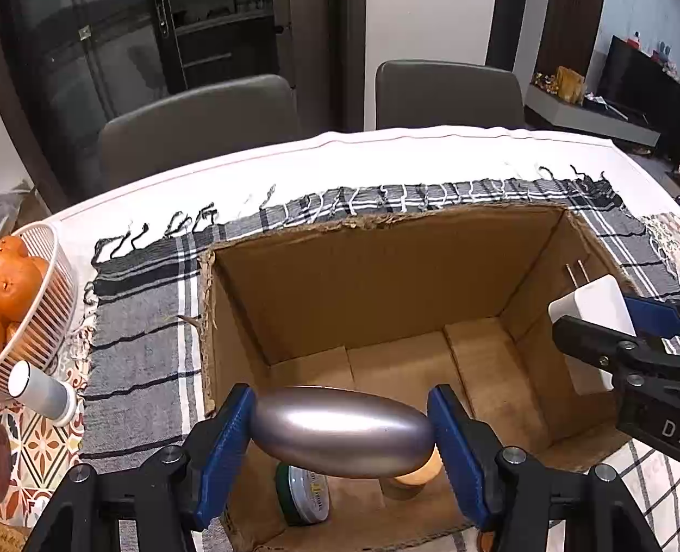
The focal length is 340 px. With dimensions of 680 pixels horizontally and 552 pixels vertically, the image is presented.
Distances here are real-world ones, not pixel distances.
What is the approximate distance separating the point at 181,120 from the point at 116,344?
387mm

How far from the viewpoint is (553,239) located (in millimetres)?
207

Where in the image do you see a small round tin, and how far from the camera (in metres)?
[302,495], 0.165 metres

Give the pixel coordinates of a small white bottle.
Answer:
(40,389)

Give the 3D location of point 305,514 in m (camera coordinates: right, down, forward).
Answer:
(-0.021, 0.141, 0.161)

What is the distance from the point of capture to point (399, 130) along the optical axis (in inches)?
21.94

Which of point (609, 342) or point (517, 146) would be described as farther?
point (517, 146)

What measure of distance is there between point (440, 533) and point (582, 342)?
9.9 cm

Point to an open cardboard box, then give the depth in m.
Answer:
(377, 273), 0.206 m

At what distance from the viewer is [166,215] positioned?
0.422m

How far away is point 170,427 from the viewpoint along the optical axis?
0.794ft

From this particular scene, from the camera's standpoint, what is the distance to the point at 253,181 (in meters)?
0.461

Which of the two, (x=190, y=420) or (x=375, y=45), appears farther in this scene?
(x=375, y=45)

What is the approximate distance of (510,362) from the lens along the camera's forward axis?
0.880 ft

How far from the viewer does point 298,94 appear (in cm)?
144.1

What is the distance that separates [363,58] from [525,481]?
56.68 inches

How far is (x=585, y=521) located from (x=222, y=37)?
5.856 ft

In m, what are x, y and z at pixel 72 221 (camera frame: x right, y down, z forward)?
(-0.463, -0.106, 0.439)

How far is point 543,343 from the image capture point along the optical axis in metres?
0.237

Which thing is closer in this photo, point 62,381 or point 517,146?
point 62,381
